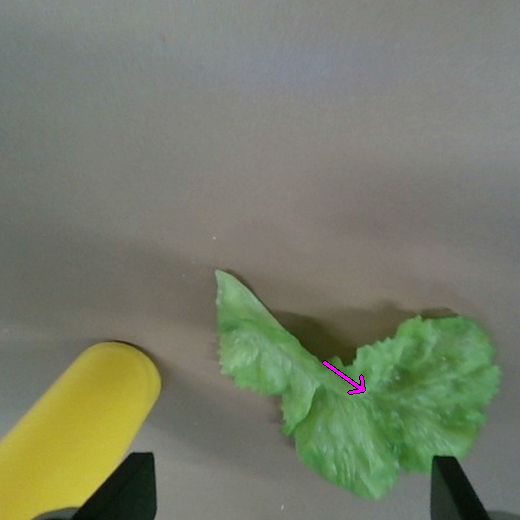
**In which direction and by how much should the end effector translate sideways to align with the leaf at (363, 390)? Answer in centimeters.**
2.9 to the right

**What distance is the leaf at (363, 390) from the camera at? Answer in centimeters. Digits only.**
23.5

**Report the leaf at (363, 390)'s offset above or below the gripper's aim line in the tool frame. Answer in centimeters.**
0.4 up

